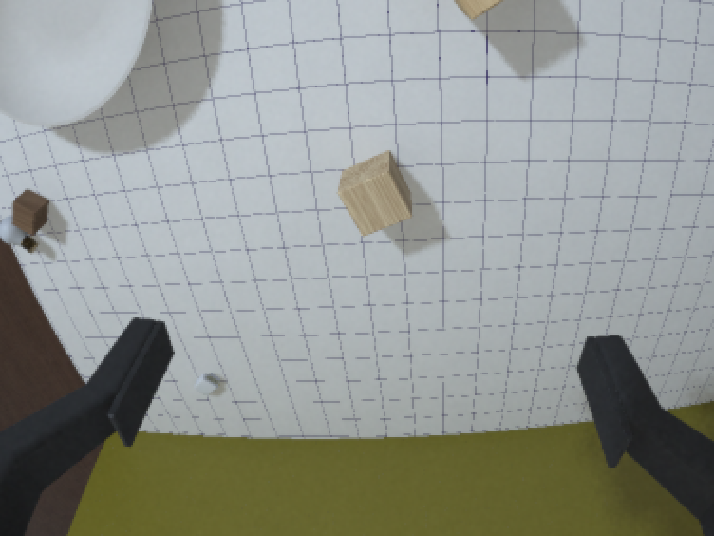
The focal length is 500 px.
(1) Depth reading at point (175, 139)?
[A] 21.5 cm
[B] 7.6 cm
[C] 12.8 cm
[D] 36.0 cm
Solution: [D] 36.0 cm
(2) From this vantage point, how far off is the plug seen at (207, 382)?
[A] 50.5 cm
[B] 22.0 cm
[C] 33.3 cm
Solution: [A] 50.5 cm
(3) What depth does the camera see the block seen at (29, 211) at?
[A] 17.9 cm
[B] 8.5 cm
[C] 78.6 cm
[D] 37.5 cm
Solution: [D] 37.5 cm
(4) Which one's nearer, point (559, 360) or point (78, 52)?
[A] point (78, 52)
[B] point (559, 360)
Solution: [A] point (78, 52)
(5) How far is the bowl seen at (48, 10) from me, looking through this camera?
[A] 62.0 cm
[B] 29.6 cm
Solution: [B] 29.6 cm
